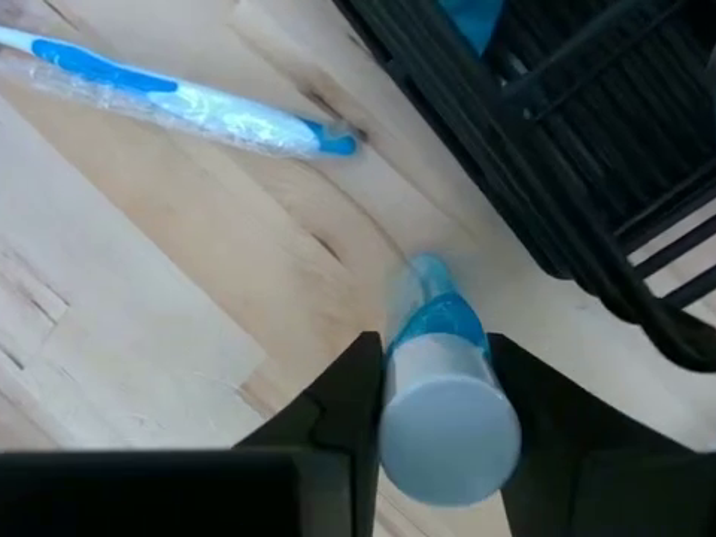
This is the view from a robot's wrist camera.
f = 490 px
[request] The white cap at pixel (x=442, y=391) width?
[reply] 20 millimetres
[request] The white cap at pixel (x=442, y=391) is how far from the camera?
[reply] 70 millimetres
